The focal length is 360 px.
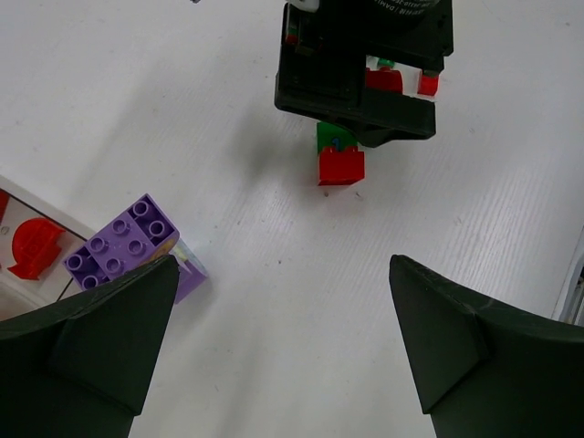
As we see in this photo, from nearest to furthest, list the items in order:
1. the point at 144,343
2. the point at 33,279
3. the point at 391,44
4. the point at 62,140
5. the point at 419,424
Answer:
the point at 144,343, the point at 391,44, the point at 419,424, the point at 33,279, the point at 62,140

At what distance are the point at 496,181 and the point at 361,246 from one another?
13.2cm

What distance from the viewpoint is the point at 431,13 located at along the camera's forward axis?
197 mm

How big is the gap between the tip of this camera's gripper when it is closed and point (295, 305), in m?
0.149

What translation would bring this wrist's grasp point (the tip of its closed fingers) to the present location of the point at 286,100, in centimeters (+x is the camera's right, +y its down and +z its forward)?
(0.1, -8.2, 4.2)

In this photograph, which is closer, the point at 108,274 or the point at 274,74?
the point at 108,274

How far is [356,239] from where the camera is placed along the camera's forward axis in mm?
300

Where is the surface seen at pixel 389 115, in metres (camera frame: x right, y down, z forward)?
(0.056, -0.064, 0.209)

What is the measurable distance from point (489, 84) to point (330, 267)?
22.5 centimetres

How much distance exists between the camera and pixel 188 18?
34.9 centimetres

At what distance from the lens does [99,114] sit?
0.330 metres

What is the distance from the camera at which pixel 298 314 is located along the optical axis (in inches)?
11.36

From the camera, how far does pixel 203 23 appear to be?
34.7 centimetres

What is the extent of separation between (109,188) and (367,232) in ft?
0.752

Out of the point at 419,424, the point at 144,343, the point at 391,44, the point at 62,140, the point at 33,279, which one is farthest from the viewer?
the point at 62,140

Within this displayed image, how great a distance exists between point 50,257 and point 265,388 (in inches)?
8.20

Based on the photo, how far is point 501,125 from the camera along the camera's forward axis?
0.318 metres

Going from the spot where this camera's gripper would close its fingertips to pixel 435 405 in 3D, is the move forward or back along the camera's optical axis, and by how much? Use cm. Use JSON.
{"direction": "back", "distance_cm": 4.7}

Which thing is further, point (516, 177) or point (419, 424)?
point (516, 177)

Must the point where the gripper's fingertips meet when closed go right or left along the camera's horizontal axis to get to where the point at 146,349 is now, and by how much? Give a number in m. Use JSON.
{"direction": "left", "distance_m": 0.045}

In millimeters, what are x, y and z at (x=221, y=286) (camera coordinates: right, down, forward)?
(-60, 52, 294)

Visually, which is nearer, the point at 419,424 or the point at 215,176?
the point at 419,424

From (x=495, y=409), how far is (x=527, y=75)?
1.168ft

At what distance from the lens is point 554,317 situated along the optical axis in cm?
28.3

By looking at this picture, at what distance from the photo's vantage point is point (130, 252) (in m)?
0.201

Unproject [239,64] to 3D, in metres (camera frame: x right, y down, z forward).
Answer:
(-0.052, -0.151, 0.337)

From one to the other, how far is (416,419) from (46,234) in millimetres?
329
